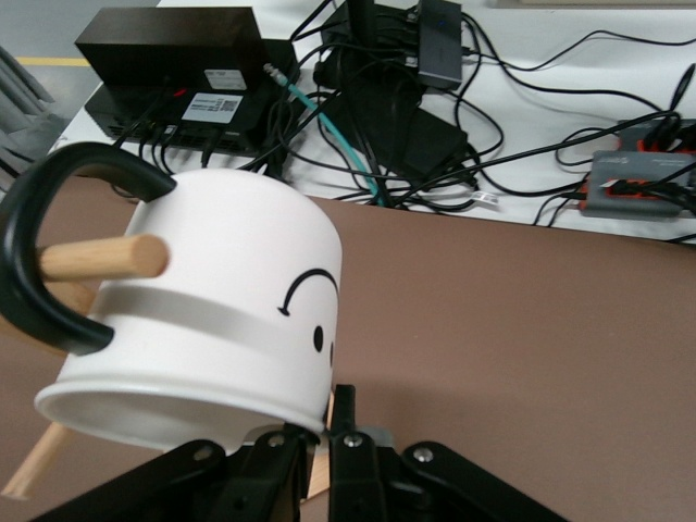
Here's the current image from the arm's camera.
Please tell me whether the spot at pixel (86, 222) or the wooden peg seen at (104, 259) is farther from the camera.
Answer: The spot at pixel (86, 222)
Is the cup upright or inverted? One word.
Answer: Inverted
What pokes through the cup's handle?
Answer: A wooden peg
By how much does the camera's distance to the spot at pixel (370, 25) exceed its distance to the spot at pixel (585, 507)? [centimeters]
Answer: 21.4 centimeters
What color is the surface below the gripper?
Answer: Plain brown
